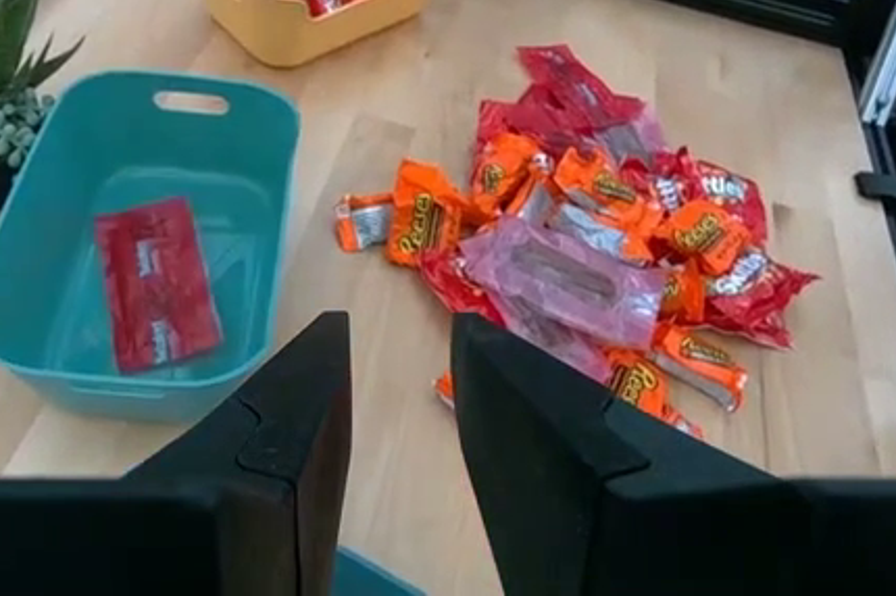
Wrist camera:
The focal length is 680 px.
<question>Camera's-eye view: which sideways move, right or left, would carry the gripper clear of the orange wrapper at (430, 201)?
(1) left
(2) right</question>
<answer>(1) left</answer>
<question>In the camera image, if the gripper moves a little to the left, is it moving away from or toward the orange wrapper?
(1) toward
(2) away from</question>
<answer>(2) away from</answer>
